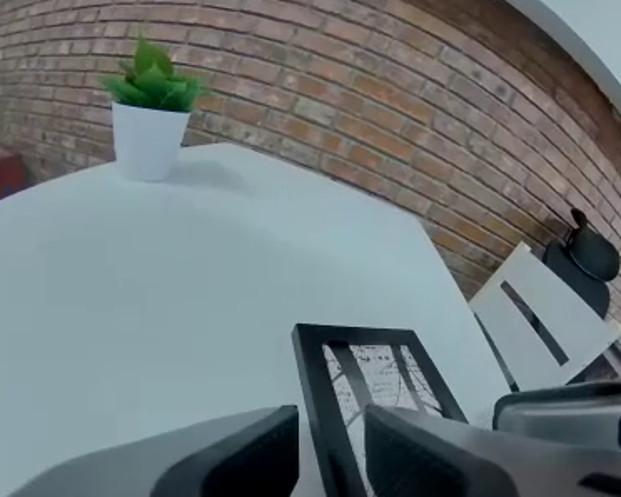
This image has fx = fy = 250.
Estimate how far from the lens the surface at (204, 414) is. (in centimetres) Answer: 11.1 centimetres.
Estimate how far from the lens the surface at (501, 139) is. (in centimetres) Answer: 59.8 centimetres.
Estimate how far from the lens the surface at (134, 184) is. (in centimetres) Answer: 30.6 centimetres.
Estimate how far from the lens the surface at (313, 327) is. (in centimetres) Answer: 17.5 centimetres.
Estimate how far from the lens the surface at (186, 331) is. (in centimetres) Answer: 15.3 centimetres.
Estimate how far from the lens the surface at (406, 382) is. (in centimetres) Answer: 15.3 centimetres.
